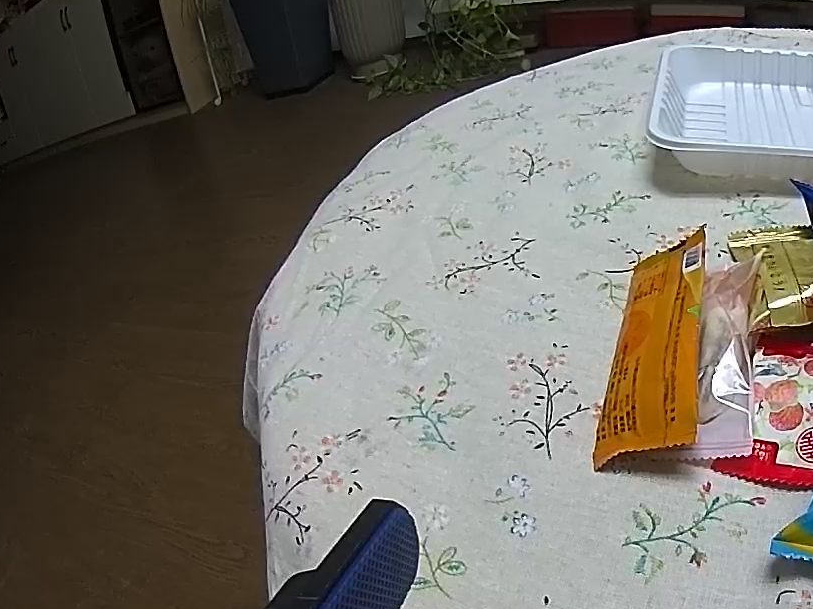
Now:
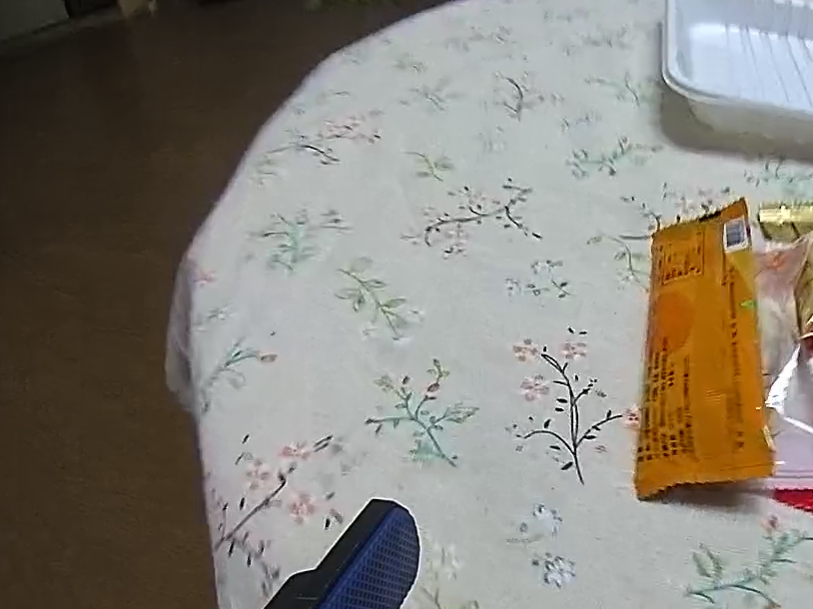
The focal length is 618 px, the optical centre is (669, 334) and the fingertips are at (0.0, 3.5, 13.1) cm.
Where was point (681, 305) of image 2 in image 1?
[643, 319]
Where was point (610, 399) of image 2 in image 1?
[582, 396]
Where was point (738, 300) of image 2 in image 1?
[686, 308]
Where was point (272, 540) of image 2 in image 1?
[307, 505]
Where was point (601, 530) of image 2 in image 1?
[561, 494]
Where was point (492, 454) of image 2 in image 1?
[482, 439]
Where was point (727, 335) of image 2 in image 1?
[672, 336]
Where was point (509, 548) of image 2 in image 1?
[486, 508]
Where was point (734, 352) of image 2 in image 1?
[675, 349]
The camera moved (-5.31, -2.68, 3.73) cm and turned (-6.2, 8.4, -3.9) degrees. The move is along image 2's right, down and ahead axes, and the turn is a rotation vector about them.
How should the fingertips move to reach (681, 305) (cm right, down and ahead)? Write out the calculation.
Match in image 1: (643, 319)
Lens distortion: small
Without the rotation = (643, 319) rotated by (6.2, -8.4, 3.9) degrees = (554, 246)
Disparity in x = 554 - 681 = -127 px
Pixels from centre = 554 - 669 = -115 px
Depth = (focal length · move right - pixels from centre · move ahead) / disparity = (618 · (-5.31) - (-115) · 3.73) / (-127) = (-3281.58 - (-428.95)) / (-127) = -2852.63 / (-127) = 22.5 cm
Right of the camera = (x - centre x) · depth / focal length = (681 - 669) · 22.5 / 618 = 0.4 cm
Down from the camera = (y - centre y) · depth / focal length = (305 - 334) · 22.5 / 618 = -1.1 cm
From the fingertips = (right, down, depth) - fingertips = (0.4, -1.1, 22.5) - (0.0, 3.5, 13.1) = (0.4, -4.6, 9.4) cm
Would closing now pinch that exact spot? no
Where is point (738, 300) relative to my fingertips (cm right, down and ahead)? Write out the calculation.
Match in image 1: (686, 308)
Lens distortion: small
Without the rotation = (686, 308) rotated by (6.2, -8.4, 3.9) degrees = (599, 238)
Disparity in x = 599 - 738 = -139 px
Pixels from centre = 599 - 669 = -70 px
Depth = (focal length · move right - pixels from centre · move ahead) / disparity = (618 · (-5.31) - (-70) · 3.73) / (-139) = (-3281.58 - (-261.1)) / (-139) = -3020.48 / (-139) = 21.7 cm
Right of the camera = (x - centre x) · depth / focal length = (738 - 669) · 21.7 / 618 = 2.4 cm
Down from the camera = (y - centre y) · depth / focal length = (300 - 334) · 21.7 / 618 = -1.2 cm
From the fingertips = (right, down, depth) - fingertips = (2.4, -1.2, 21.7) - (0.0, 3.5, 13.1) = (2.4, -4.7, 8.6) cm
Would closing now pinch that exact spot? no
